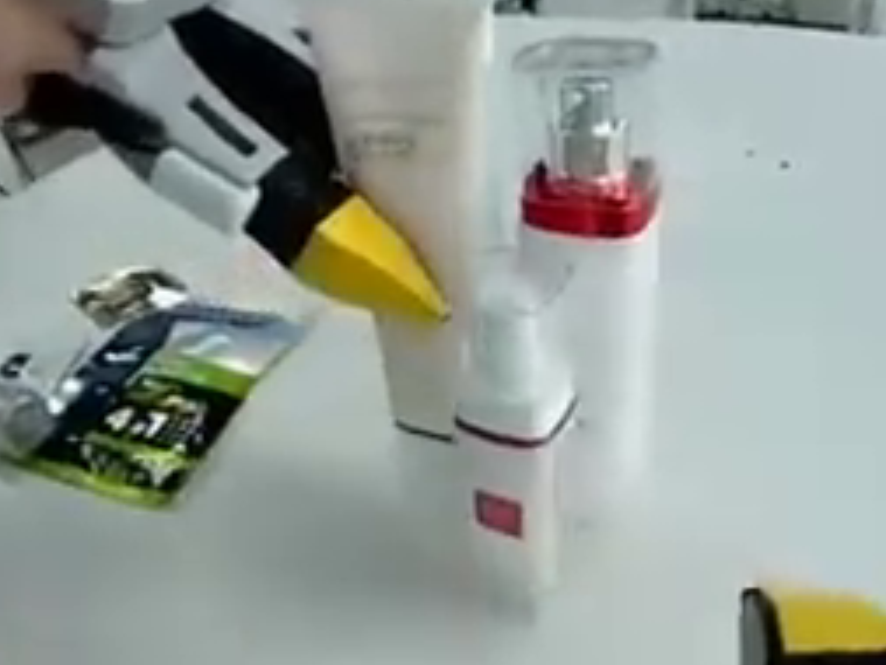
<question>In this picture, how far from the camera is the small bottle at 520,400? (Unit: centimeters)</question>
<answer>About 18.1 centimeters from the camera.</answer>
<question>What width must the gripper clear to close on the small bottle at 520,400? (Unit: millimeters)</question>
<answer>Something like 28 millimeters.</answer>
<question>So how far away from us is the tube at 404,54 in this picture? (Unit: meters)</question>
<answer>Its depth is about 0.207 meters.</answer>
